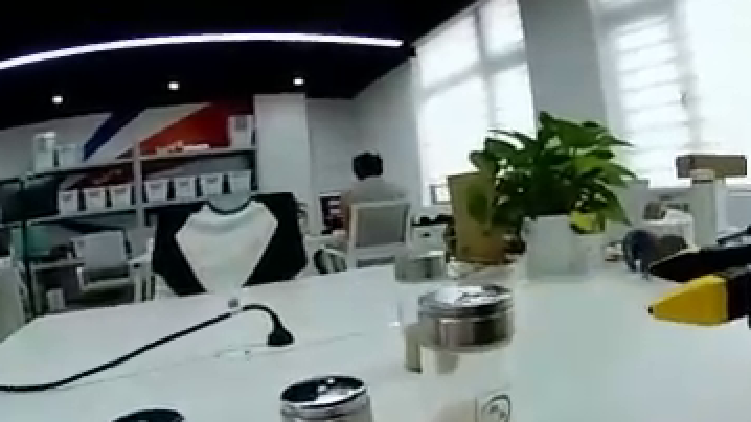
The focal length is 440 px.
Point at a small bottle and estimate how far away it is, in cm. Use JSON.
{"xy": [325, 410], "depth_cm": 18.7}
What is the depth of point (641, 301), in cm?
61.3
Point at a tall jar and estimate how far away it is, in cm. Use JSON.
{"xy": [465, 320], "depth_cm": 22.2}
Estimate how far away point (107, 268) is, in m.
3.741
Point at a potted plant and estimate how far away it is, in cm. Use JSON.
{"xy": [557, 176], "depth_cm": 87.2}
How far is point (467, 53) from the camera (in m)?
3.550
